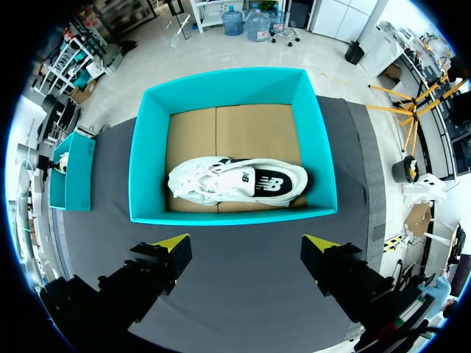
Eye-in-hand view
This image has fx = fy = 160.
Suppose the image is mirrored top-to-bottom; is the shoe then positioned lower in it than the shoebox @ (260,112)?
no
Printing this photo line by line beginning at the top, would the shoebox start printing earlier than the black insole?
yes
